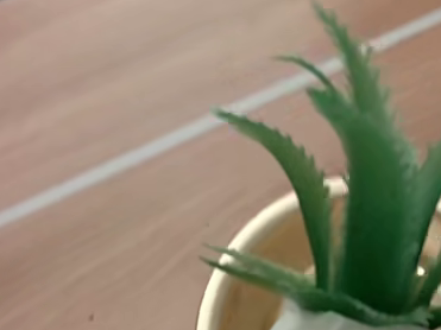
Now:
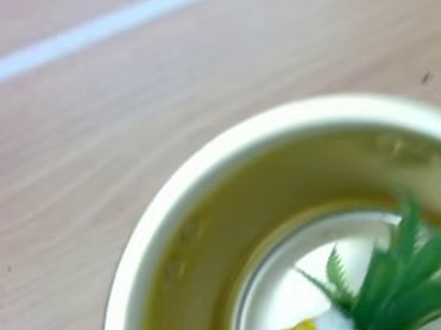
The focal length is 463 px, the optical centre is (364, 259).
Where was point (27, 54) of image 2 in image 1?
[118, 160]
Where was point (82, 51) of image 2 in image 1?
[157, 155]
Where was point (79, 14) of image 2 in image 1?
[155, 130]
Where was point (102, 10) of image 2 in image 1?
[171, 126]
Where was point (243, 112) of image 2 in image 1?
[276, 190]
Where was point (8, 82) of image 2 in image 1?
[105, 180]
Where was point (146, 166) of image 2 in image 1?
[206, 233]
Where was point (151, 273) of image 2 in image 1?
[227, 297]
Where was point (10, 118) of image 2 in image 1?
[106, 205]
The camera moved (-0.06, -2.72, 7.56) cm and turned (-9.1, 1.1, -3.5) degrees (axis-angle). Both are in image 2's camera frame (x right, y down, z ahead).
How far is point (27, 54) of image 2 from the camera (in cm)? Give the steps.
Match in image 1: (118, 160)
Lens distortion: too large to triangulate
Depth ≈ 25.2 cm
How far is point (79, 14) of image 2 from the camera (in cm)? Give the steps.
Match in image 1: (155, 130)
Lens distortion: too large to triangulate
Depth ≈ 25.6 cm
